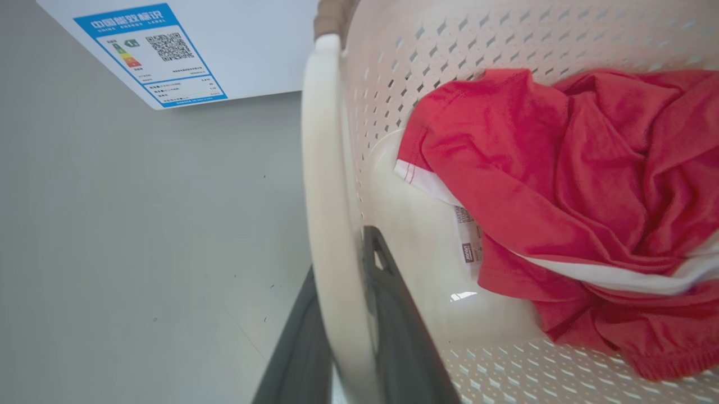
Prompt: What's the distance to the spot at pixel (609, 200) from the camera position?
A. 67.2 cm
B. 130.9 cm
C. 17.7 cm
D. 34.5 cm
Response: C. 17.7 cm

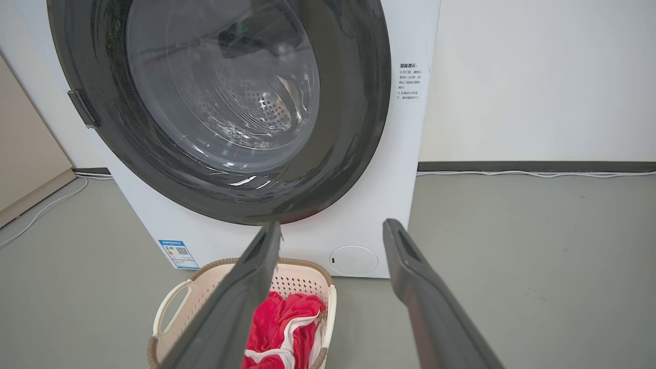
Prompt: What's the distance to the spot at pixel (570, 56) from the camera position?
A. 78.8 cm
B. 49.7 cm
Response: A. 78.8 cm

